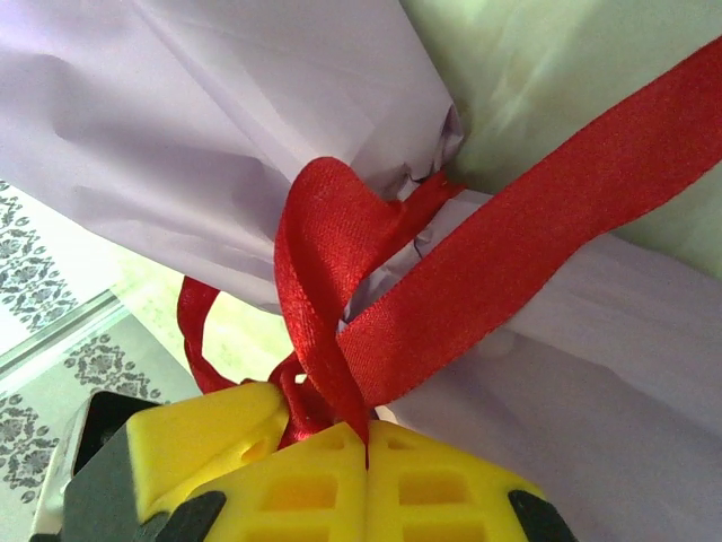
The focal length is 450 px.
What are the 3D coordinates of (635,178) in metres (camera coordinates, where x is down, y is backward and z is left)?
(-0.017, -0.076, -0.047)

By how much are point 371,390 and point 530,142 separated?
0.231ft

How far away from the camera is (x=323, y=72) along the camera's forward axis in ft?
0.282

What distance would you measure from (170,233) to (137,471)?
0.184ft

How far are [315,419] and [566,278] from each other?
6.6 cm

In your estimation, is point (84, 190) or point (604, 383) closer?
point (604, 383)

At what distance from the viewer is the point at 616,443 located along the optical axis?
8.4 cm

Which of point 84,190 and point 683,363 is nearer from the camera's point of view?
point 683,363

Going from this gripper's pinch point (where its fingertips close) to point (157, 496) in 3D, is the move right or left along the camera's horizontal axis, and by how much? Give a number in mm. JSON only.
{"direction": "left", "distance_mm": 43}

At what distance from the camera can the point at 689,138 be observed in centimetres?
7.3

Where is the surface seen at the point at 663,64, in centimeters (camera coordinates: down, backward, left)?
(-4.0, -8.2, -5.7)

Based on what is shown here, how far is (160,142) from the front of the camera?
0.325 ft

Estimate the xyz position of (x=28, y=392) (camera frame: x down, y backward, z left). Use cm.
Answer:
(16.5, -62.3, 47.2)

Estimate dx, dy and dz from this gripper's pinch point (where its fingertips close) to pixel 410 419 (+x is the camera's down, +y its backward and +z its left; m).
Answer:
(-0.002, -0.011, -0.011)

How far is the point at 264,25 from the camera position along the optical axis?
82 millimetres

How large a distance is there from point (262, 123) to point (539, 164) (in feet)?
0.171

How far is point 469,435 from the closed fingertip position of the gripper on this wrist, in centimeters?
2.4

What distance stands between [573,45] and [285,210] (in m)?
0.068

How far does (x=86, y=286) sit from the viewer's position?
643mm

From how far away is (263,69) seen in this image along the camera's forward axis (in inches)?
3.25

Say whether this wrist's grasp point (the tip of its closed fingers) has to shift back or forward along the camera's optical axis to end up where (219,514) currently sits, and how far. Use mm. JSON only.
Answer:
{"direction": "back", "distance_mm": 35}

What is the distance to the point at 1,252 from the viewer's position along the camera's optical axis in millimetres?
479

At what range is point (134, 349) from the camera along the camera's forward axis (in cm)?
69.3
